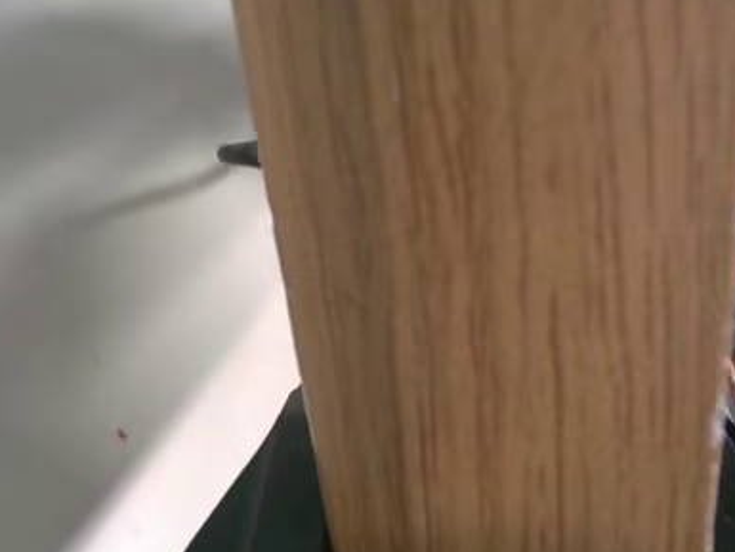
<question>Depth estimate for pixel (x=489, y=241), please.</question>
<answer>Maybe 5.3 cm.</answer>
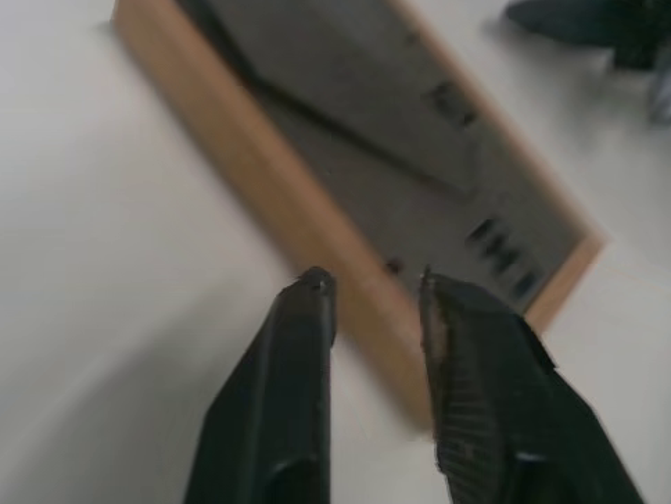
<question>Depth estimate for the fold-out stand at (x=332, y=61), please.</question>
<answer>Maybe 18.4 cm.</answer>
